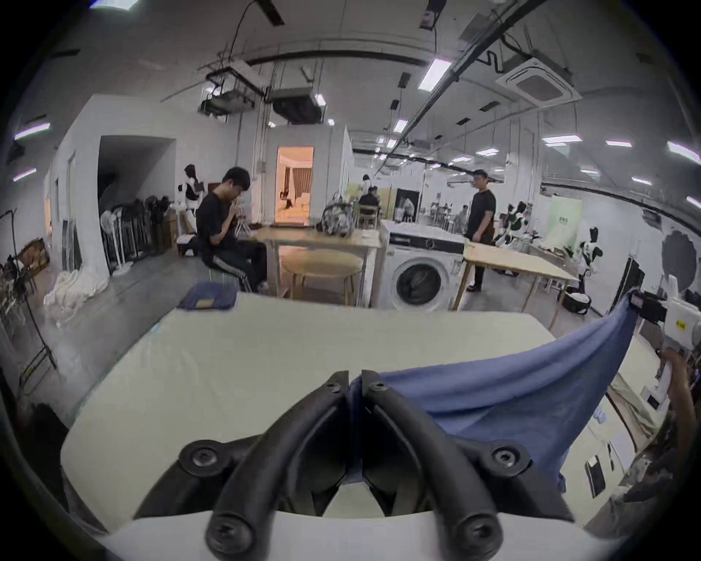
Input: depth of the spot at pixel x=213, y=221
Report lengths in feet. Leave out the unit.
Output: 4.3
Input: how far away is the spot at pixel x=232, y=374 from the spot at pixel x=303, y=200
Report lengths in feet. Leave out the unit.
Output: 20.8
Input: Determine whether the spot at pixel x=292, y=124 or the spot at pixel x=368, y=271 is closer to the camera.
Output: spot at pixel x=368, y=271
Input: what's the real distance the spot at pixel x=368, y=271 to the spot at pixel x=292, y=124
Report lengths in feet. Leave out the unit.
Output: 19.2
Input: For this photo, is the spot at pixel x=303, y=200 or the spot at pixel x=466, y=306 closer to the camera?
Output: spot at pixel x=466, y=306
